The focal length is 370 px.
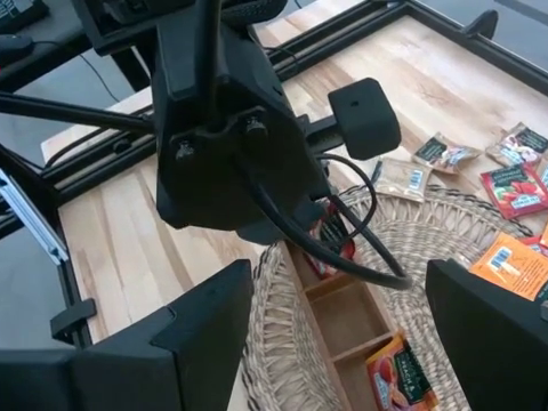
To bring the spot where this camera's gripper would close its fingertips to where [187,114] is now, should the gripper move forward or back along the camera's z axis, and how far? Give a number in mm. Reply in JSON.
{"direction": "forward", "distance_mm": 18}

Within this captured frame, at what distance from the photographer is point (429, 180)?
493mm

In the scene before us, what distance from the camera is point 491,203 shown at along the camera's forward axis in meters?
0.448

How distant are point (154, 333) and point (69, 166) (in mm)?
676

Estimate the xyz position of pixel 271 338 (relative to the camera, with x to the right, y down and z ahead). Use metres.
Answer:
(-0.002, 0.154, 0.428)

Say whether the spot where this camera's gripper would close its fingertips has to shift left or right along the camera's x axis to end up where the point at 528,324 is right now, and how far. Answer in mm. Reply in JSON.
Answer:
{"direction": "right", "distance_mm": 26}

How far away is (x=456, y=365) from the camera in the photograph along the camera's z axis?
8.6 cm

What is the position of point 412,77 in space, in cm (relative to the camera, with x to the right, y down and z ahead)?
(23.4, -21.7, 60.6)

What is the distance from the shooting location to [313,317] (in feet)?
1.241

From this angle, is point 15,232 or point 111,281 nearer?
point 111,281

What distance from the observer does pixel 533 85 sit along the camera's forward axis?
533 mm

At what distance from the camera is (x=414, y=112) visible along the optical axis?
563 millimetres

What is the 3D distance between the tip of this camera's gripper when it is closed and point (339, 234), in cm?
29.4

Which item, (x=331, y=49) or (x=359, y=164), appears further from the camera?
(x=331, y=49)

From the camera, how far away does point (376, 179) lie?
0.504m

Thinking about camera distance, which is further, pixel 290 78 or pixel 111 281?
pixel 290 78

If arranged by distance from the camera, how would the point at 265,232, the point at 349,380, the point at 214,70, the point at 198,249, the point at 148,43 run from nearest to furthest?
the point at 214,70, the point at 148,43, the point at 265,232, the point at 349,380, the point at 198,249

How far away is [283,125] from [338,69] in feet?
1.893

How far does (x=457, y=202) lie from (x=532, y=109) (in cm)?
20.8

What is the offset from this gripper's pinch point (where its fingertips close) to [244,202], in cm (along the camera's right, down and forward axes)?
(-3.2, -2.0, 5.1)

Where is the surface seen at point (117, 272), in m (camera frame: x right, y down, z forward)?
(-0.218, 0.093, 0.534)

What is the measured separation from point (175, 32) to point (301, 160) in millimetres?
69

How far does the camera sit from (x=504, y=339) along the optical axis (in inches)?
2.66

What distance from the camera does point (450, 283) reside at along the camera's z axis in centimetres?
8.7

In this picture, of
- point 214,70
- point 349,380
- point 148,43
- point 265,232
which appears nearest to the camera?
point 214,70

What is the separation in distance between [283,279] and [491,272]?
24.2 centimetres

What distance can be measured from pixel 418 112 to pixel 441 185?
14.2cm
